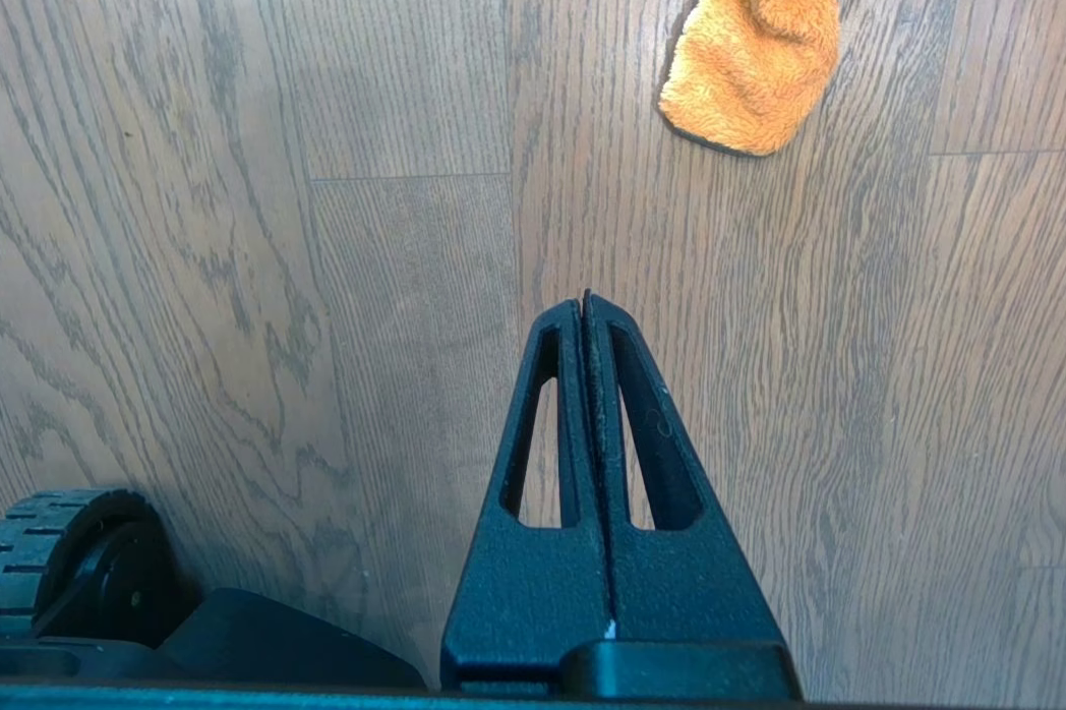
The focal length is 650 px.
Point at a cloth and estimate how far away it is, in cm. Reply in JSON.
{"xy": [755, 57], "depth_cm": 34.6}
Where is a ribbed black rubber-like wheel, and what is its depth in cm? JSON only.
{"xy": [36, 540], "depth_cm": 39.6}
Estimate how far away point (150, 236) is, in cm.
42.0
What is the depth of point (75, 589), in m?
0.399
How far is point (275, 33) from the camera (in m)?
0.375
